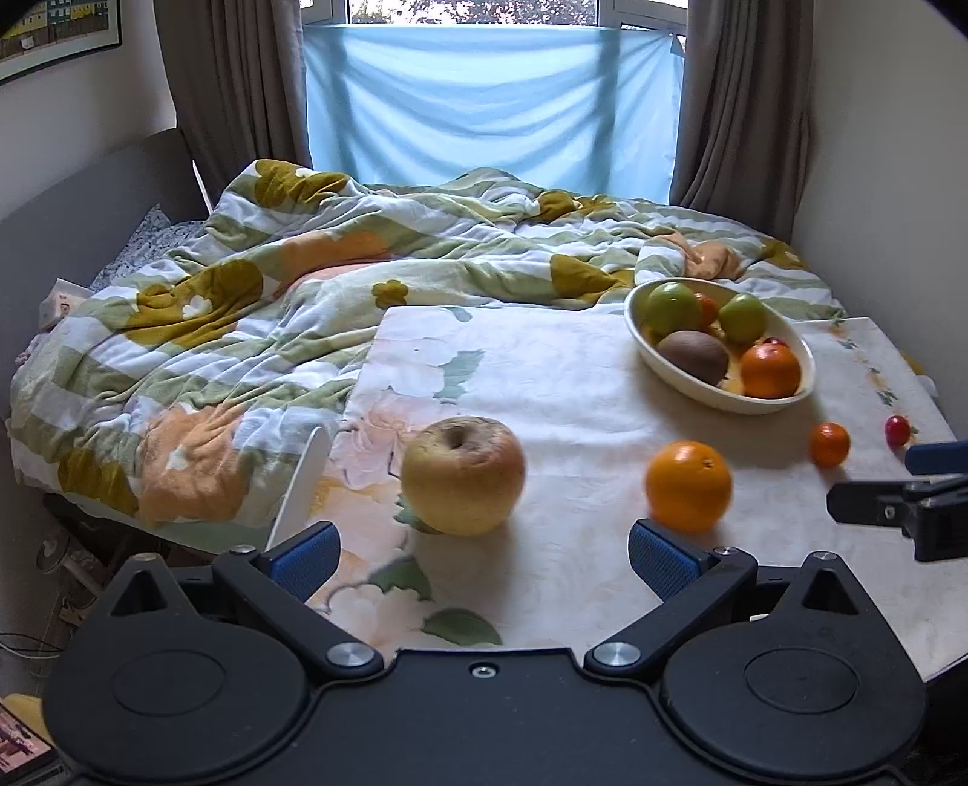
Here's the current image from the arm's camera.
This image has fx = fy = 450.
Q: In the camera image, which way does the gripper travel when it goes straight from the apple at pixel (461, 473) over to the kiwi: left or right?
a) right
b) left
A: a) right
Q: In a horizontally flipped copy of this photo, is the apple to the right or left of the large orange at pixel (687, 479)?
a) right
b) left
A: a) right
Q: Suppose the image is mirrored across its vertical midline. Is the kiwi then left or right of centre?
a) left
b) right
A: a) left
